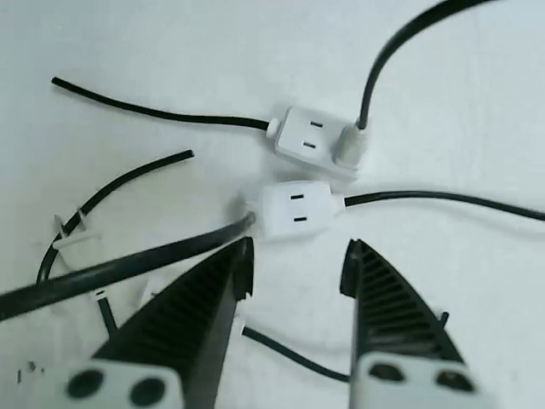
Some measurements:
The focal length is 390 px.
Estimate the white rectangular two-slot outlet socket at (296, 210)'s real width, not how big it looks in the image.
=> roughly 3 centimeters
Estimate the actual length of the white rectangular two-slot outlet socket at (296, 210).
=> roughly 5 centimeters
